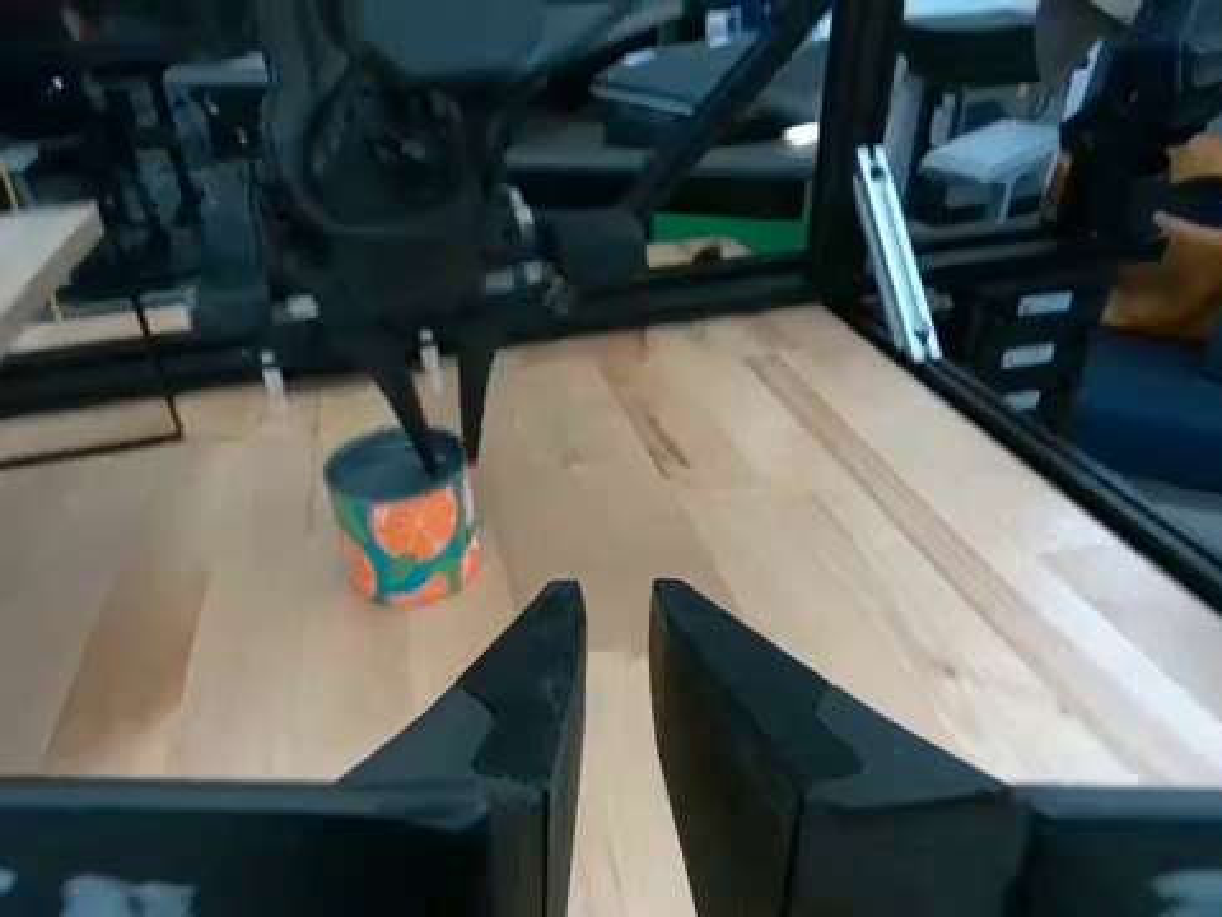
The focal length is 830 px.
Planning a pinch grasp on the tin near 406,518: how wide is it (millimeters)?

57 millimeters.

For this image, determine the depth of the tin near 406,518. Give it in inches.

13.6 inches.

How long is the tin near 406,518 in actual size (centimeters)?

8.2 centimeters.

